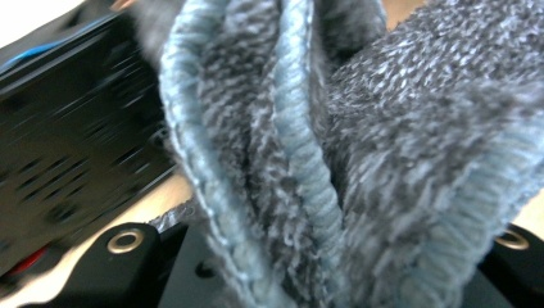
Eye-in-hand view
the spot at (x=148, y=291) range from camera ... 6.3 centimetres.
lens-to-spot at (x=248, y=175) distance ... 6.5 centimetres.
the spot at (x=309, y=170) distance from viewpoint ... 6.4 centimetres.
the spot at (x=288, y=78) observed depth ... 6.7 centimetres.
